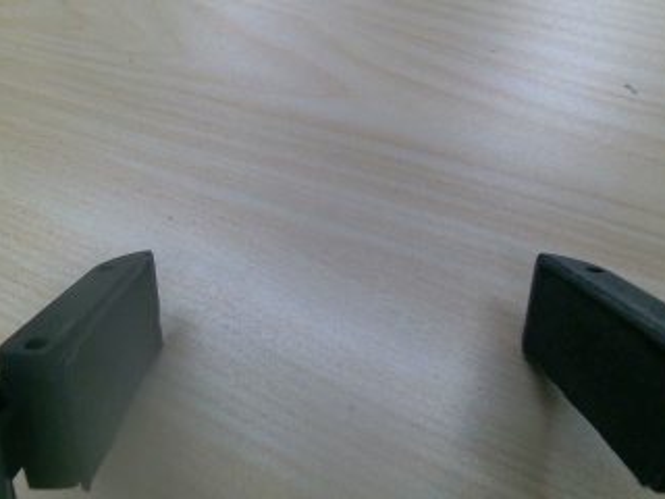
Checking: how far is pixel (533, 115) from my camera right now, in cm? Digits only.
14

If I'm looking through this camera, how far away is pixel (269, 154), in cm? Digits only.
13

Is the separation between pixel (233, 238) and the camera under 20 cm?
Yep

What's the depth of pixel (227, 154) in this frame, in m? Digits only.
0.13

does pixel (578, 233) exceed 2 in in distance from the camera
Yep

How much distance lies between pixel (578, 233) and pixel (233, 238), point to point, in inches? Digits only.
3

